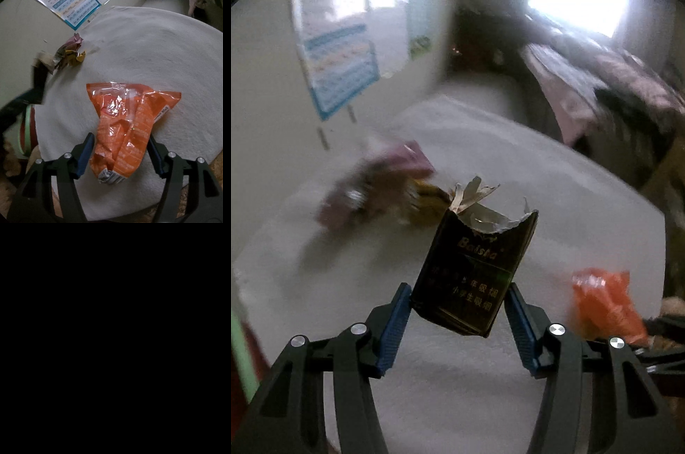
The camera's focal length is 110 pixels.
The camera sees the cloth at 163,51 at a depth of 5 in.
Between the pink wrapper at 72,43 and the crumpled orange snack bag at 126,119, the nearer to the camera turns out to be the crumpled orange snack bag.
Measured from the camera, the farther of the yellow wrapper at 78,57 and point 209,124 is the yellow wrapper at 78,57.
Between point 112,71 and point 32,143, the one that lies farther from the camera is point 32,143.
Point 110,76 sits 7 in from the camera.
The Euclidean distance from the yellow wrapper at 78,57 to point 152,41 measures 7 in.
